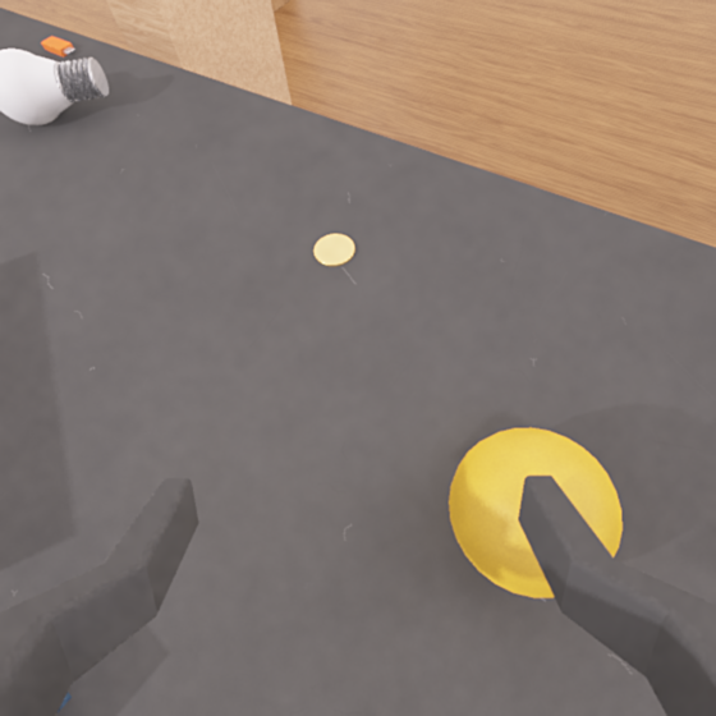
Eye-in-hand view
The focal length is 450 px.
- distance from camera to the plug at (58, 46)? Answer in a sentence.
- The depth is 40.2 cm.
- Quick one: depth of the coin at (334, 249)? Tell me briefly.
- Roughly 26.5 cm from the viewpoint.
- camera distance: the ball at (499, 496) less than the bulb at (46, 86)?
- yep
